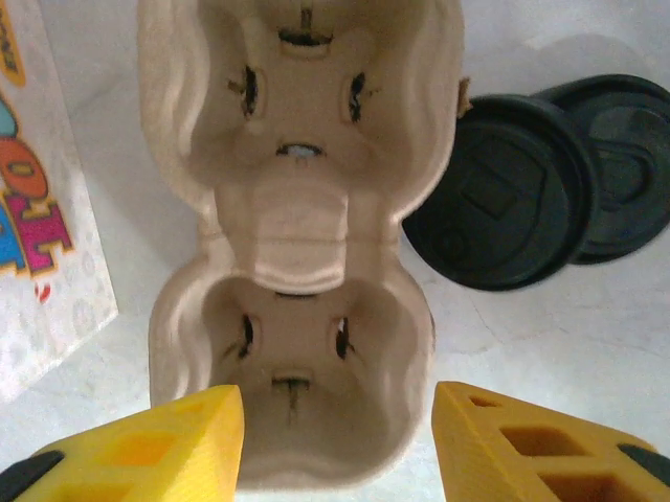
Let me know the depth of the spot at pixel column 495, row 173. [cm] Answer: Close to 17.0 cm.
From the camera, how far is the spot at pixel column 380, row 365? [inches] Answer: 6.6 in, roughly.
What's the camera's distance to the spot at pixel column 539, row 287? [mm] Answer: 241 mm.
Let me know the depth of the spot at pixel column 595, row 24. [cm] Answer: Roughly 21.4 cm from the viewpoint.
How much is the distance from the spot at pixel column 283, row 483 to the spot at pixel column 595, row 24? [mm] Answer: ~272 mm
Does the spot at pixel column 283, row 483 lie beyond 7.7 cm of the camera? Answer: Yep.
